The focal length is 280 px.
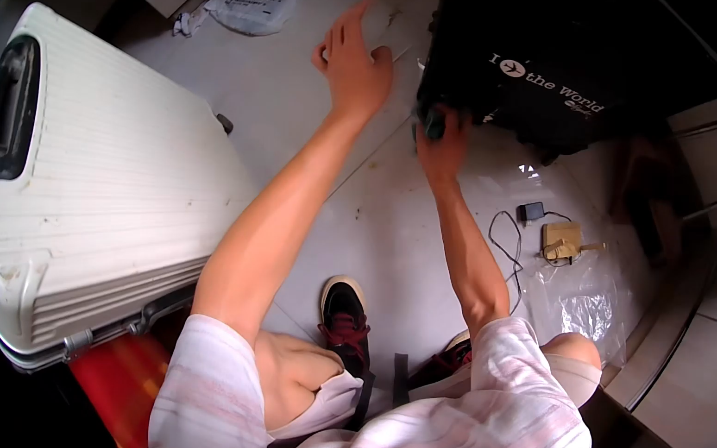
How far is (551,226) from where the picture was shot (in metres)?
0.61

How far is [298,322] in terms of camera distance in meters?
0.70

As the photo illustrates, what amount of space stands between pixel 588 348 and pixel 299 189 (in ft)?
1.35

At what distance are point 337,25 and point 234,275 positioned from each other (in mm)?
284

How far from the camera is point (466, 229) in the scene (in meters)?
0.43

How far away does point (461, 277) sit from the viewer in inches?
16.66

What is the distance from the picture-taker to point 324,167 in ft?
0.93

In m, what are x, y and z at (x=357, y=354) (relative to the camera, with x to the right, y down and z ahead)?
(-0.009, 0.292, 0.587)

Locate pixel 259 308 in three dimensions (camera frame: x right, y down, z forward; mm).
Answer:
(-93, 80, 246)

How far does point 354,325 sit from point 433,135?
0.44m

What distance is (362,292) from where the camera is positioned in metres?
0.67

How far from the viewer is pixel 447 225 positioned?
44.8cm

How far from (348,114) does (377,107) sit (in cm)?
3.5

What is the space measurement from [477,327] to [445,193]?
0.22 metres

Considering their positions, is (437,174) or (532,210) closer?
(437,174)

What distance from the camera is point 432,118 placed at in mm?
411

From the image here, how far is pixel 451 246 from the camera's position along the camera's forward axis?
0.44 metres

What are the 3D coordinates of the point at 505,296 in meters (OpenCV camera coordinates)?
(0.222, 0.117, 0.386)

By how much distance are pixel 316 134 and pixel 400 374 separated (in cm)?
52.8
